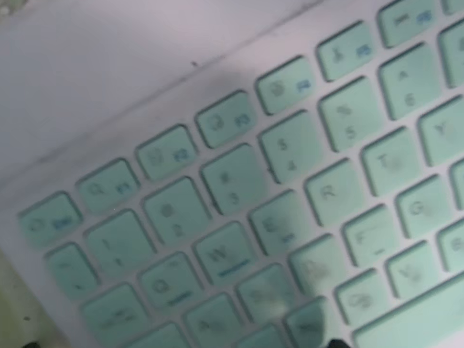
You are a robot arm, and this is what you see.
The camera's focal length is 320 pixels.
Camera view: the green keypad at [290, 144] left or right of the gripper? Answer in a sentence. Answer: The lateral correction needed for the green keypad at [290, 144] is to the right.
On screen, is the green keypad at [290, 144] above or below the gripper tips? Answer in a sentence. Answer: The green keypad at [290, 144] appears above the gripper tips in the image.
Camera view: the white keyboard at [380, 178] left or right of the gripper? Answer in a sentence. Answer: The lateral correction needed for the white keyboard at [380, 178] is to the right.
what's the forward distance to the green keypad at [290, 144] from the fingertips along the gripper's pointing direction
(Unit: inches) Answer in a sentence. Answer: The forward offset of the green keypad at [290, 144] from the gripper's fingertips along the gripper's pointing direction is 0.7 in.
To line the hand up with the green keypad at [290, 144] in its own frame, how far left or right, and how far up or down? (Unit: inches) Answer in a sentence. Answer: It's 1.1 in right and 2.0 in up in the gripper's frame.
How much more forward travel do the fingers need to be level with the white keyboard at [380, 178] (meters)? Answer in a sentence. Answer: To be level with the white keyboard at [380, 178], the gripper must still advance 0.017 m.
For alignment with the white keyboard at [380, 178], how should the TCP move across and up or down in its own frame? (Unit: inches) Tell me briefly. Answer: It's 2.2 in right and 1.6 in up.
